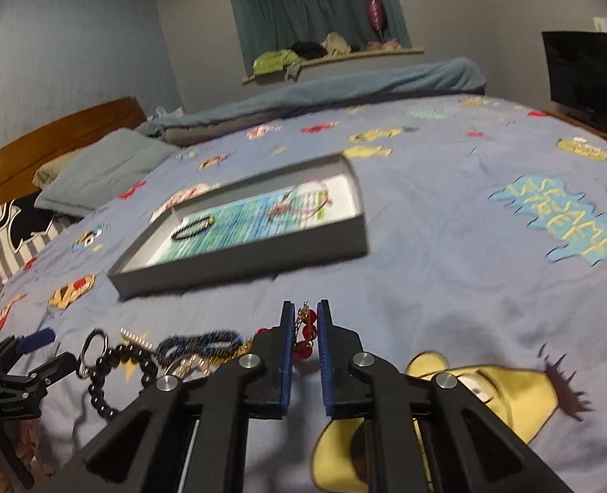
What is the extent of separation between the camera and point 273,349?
8.4cm

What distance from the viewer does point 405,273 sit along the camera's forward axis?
0.564 ft

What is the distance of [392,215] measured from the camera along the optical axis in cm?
24.8

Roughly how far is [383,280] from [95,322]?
0.307 meters

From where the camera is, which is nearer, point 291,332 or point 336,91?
point 291,332

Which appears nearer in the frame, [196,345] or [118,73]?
[196,345]

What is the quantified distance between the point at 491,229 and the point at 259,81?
7.878 ft

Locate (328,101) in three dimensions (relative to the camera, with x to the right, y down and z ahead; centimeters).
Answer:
(11.1, -65.1, 106.3)

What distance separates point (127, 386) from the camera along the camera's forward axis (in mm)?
160

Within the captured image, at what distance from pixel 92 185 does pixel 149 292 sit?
0.813 m

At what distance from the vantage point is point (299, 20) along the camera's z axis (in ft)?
6.664

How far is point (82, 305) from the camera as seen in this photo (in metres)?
0.261

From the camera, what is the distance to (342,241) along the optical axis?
20.3 centimetres

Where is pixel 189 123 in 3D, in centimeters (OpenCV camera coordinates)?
(-59.5, -64.1, 119.1)

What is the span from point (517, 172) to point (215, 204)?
0.441 meters

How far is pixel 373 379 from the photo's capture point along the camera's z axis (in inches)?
2.57

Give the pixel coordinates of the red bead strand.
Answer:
(306,338)

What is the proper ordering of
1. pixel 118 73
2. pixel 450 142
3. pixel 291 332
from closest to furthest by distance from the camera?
1. pixel 291 332
2. pixel 450 142
3. pixel 118 73
